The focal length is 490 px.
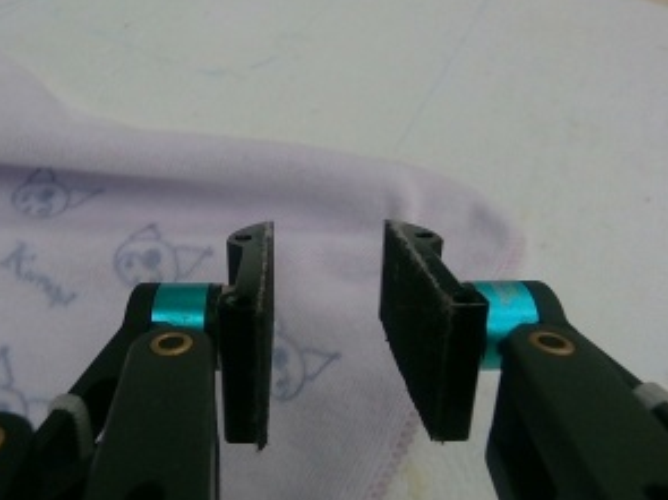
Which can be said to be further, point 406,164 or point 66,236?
point 406,164

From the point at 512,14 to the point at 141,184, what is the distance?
0.222m

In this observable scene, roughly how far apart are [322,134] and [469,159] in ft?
0.198

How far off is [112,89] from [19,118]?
46mm

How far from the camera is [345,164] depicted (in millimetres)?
173

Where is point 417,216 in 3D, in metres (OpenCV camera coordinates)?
(0.029, -0.012, 0.178)

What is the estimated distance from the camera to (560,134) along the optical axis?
0.223 metres

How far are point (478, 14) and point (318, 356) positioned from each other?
21.7 centimetres

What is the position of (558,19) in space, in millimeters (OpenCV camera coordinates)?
(120, -125, 278)

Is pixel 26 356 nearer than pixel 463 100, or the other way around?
pixel 26 356

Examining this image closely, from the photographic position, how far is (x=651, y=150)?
22.4cm

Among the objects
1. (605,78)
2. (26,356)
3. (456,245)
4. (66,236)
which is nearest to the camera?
(26,356)

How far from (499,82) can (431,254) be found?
179 millimetres

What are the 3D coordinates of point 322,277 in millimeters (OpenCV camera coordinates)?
(-4, 9, 163)

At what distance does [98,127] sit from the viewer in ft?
0.563

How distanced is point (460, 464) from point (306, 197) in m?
0.093

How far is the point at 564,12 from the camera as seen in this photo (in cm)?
28.3

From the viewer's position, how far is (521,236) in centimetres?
18.6

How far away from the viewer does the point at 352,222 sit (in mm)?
171

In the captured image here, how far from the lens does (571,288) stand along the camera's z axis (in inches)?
6.94

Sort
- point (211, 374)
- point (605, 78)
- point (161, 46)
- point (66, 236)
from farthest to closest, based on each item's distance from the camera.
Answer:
point (605, 78)
point (161, 46)
point (66, 236)
point (211, 374)

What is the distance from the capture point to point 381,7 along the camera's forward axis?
26.4 centimetres

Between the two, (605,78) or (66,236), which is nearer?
(66,236)
